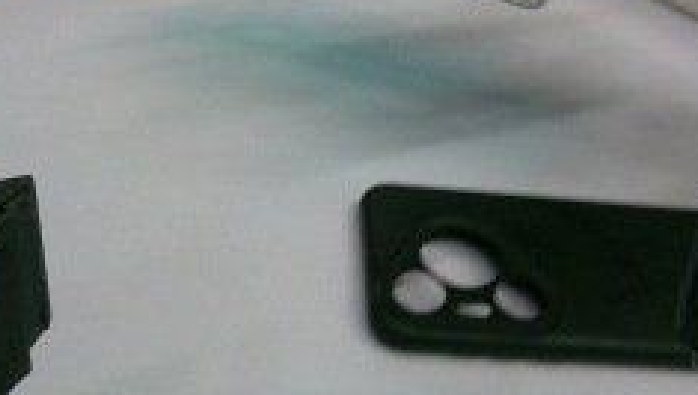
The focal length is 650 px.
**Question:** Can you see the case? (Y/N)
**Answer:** Y

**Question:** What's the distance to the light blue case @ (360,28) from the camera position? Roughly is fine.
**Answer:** The camera can't see the light blue case from here.

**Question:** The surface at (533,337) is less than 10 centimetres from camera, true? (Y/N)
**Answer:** N

